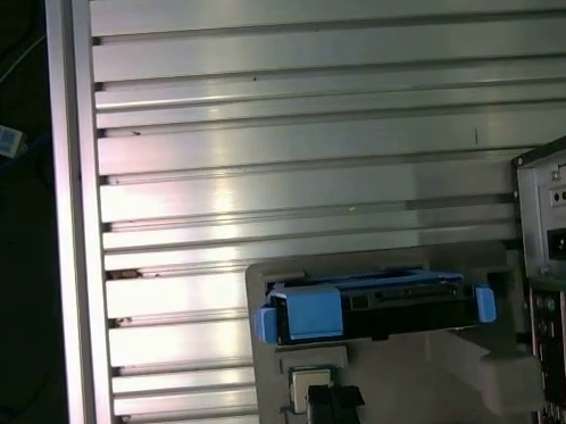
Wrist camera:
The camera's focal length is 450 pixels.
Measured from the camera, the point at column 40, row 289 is 1201 millimeters away.
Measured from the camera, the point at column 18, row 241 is 1213 millimeters away.
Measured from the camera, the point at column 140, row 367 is 375 millimeters away.
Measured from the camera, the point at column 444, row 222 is 378 millimeters away.
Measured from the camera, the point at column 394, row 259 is 372 millimeters away.
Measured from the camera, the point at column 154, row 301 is 377 millimeters away.
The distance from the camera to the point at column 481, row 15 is 398 millimeters.
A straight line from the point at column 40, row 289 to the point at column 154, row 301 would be 989 millimeters long.
